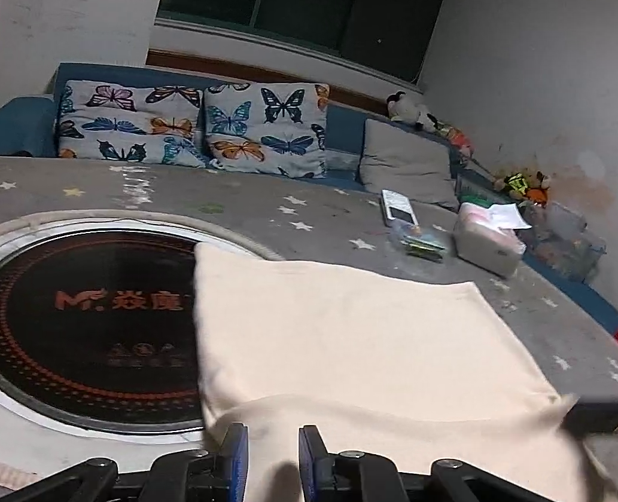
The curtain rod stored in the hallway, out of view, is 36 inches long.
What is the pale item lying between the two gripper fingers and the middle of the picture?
A piece of cream-coloured fabric.
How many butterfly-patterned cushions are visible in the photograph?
There are two butterfly-patterned cushions.
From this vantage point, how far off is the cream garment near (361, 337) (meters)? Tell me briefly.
Depth: 0.32 m.
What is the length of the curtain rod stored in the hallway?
The curtain rod is 36 inches long.
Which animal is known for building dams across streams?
The beaver.
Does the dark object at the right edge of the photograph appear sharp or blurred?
It appears blurred.
